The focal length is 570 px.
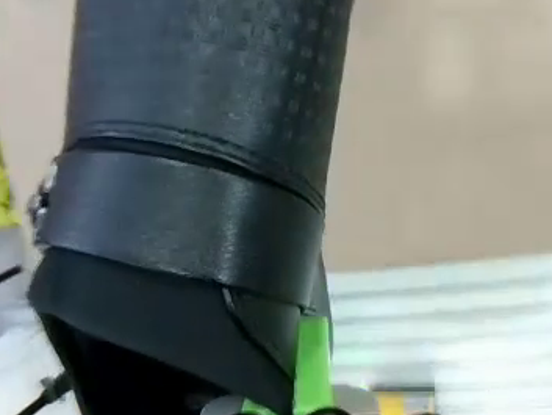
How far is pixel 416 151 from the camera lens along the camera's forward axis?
1.382 ft

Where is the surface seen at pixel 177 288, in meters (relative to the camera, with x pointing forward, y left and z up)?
(0.110, 0.019, -0.016)

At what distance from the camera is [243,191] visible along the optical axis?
0.376 feet

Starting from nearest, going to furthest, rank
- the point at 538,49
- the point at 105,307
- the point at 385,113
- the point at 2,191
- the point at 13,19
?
the point at 105,307 < the point at 538,49 < the point at 385,113 < the point at 13,19 < the point at 2,191

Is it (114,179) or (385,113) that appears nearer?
(114,179)

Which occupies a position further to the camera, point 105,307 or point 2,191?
point 2,191

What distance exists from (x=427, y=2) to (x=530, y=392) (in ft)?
1.466

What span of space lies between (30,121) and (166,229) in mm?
485

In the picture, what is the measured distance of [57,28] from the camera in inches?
19.35

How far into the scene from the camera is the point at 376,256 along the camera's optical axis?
45.3 cm

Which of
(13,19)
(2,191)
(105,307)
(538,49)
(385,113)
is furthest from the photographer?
(2,191)

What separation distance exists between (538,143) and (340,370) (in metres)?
0.372

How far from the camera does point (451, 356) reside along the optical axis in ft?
1.974

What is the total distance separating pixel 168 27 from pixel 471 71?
328 mm

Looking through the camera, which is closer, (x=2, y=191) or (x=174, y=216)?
(x=174, y=216)

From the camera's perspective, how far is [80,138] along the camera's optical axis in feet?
0.392

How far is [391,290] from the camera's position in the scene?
60.5 centimetres

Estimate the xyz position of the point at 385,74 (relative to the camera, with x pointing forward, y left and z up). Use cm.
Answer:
(41.4, -8.2, 10.0)

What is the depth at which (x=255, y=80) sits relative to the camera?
0.387ft

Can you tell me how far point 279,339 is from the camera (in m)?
0.118

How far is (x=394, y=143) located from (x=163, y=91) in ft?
1.088

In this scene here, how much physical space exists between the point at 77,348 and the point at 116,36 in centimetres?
7.7

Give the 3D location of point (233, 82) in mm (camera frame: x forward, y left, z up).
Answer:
(116, 9, 26)
